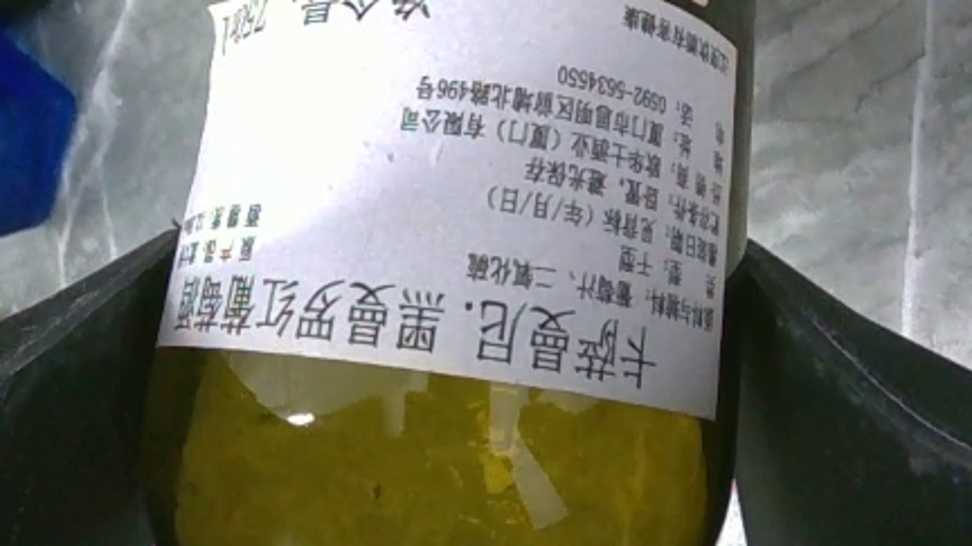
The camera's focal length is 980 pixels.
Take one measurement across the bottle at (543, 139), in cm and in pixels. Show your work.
Physical size ≈ 6.4 cm
Endpoints: (206, 123), (746, 149)
Apparent size = √((746 - 206)² + (149 - 123)²) = 541 px
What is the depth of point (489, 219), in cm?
9.8
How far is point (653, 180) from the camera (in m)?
0.106
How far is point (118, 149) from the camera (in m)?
0.332
